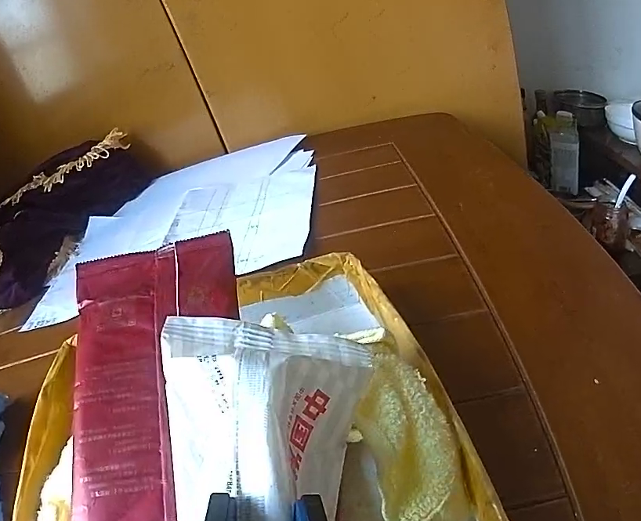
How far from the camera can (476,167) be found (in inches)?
17.96

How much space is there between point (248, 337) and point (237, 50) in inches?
21.27

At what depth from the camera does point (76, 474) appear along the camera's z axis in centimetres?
15.7

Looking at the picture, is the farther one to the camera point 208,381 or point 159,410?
point 159,410

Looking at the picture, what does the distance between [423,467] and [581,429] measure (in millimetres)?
99

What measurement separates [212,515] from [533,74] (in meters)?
1.387

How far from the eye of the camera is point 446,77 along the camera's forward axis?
626 mm

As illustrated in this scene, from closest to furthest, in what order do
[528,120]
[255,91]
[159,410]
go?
[159,410]
[255,91]
[528,120]

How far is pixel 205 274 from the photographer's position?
0.232 meters

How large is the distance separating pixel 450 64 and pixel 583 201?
1.961 ft

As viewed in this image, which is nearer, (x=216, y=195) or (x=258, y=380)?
(x=258, y=380)

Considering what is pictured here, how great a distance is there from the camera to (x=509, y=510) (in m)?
0.172

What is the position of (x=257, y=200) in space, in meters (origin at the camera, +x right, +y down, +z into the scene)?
(-0.063, -0.062, 0.492)

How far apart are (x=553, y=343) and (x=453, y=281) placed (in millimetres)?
83

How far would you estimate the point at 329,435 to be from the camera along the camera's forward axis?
0.136 m

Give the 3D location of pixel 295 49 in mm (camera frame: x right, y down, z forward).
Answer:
(-24, -278, 589)

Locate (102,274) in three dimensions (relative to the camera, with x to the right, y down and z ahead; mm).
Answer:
(-113, 4, 236)

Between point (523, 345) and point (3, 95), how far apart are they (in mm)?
713

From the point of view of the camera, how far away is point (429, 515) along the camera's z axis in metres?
0.153

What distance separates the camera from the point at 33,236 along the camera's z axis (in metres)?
0.503

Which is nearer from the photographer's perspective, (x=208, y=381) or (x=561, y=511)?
(x=208, y=381)

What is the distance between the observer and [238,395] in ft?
0.417

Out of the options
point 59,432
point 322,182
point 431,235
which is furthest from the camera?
point 322,182
